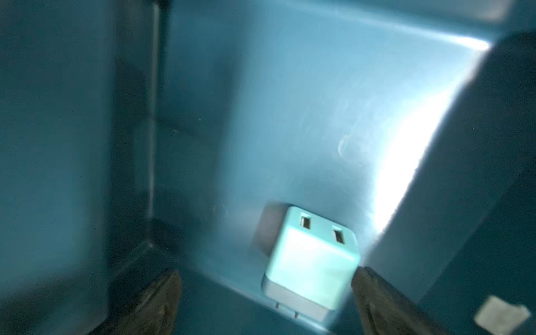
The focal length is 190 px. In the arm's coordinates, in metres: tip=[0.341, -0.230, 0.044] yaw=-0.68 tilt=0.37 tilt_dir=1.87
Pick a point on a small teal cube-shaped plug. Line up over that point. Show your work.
Small teal cube-shaped plug: at (311, 258)
Spot straight below the gripper: (268, 269)
Error right in the picture ≈ 0.021 m
Error up in the picture ≈ 0.011 m
Picture right, in the arm's axes = (cos(yaw), sin(yaw)) = (cos(-0.68), sin(-0.68)) = (0.778, -0.629)
Picture up, in the arm's axes = (-sin(yaw), cos(yaw)) = (0.629, 0.778)
Move = error right × picture right + error up × picture up = 0.021 × (0.778, -0.629) + 0.011 × (0.629, 0.778) = (0.023, -0.005) m
New position = tip + move = (0.341, -0.230) + (0.023, -0.005) = (0.364, -0.235) m
Distance to move = √(0.023² + (-0.005)²) = 0.024 m
Lined up before the move (within 0.02 m)? 0.024 ≥ 0.02, so no
